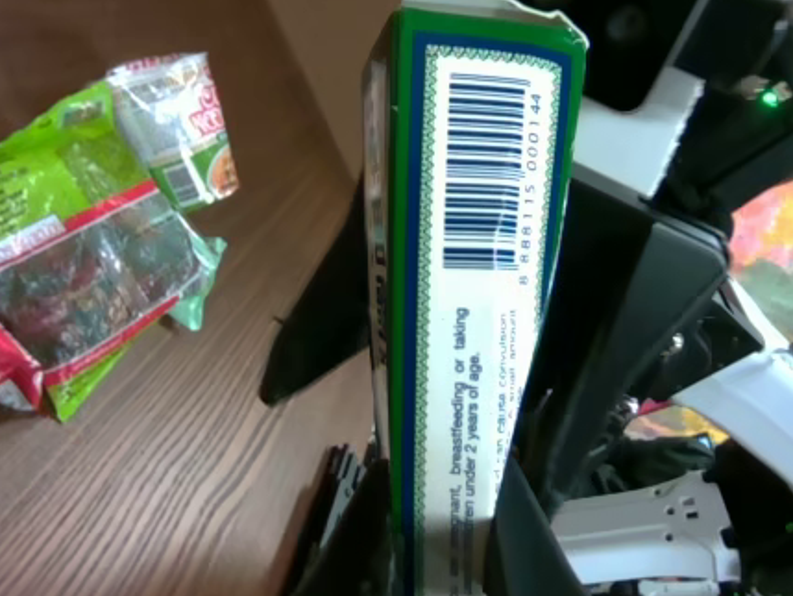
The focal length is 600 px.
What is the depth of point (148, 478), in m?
0.40
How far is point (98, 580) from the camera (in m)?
0.35
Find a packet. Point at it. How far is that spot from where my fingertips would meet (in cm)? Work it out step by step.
Where the fingertips would meet: at (440, 488), depth ≈ 9.5 cm
Packet: at (163, 86), depth ≈ 41.9 cm
Forward = object depth − fingertip depth = 41.9 − 9.5 = 32.4 cm
Right of the fingertips ≈ -19.7 cm
Down from the fingertips ≈ -16.7 cm
Distance = √(forward² + right² + down²) = √(32.4² + (-19.7)² + (-16.7)²) = 41.4 cm
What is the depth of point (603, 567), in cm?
42.1
